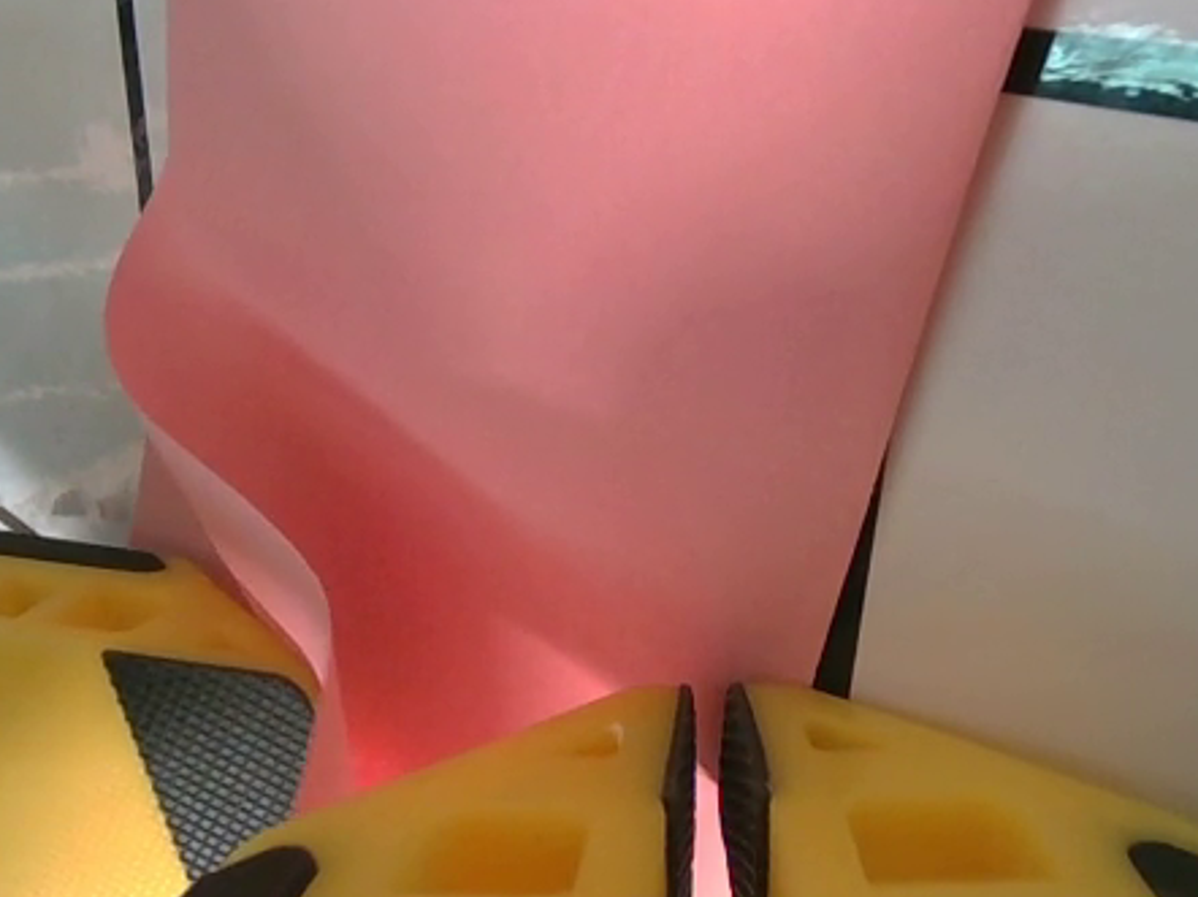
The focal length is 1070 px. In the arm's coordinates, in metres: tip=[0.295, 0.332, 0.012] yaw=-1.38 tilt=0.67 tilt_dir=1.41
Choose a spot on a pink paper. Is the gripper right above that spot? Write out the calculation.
Pink paper: pixel (597, 4)
Where the gripper would land: (719, 737)
Error right in the picture ≈ -0.009 m
Error up in the picture ≈ 0.061 m
Picture right, in the arm's axes = (cos(yaw), sin(yaw)) = (cos(-1.38), sin(-1.38)) = (0.190, -0.982)
Picture up, in the arm's axes = (-sin(yaw), cos(yaw)) = (0.982, 0.190)
Move = error right × picture right + error up × picture up = -0.009 × (0.190, -0.982) + 0.061 × (0.982, 0.190) = (0.058, 0.020) m
New position = tip + move = (0.295, 0.332) + (0.058, 0.020) = (0.353, 0.352) m
Distance to move = √(0.058² + 0.020²) = 0.061 m
Lined up (within 0.02 m)? 0.061 ≥ 0.02, so no
